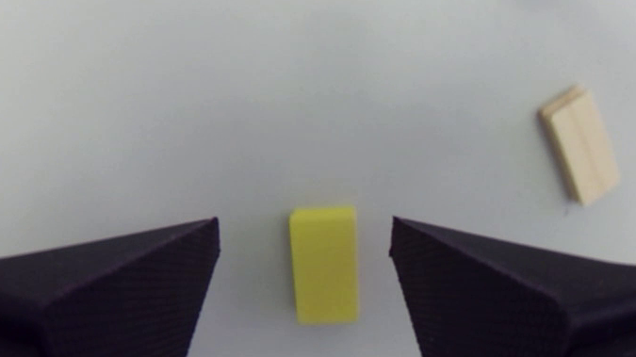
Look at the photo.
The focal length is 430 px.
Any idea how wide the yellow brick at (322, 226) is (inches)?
Close to 0.8 in.

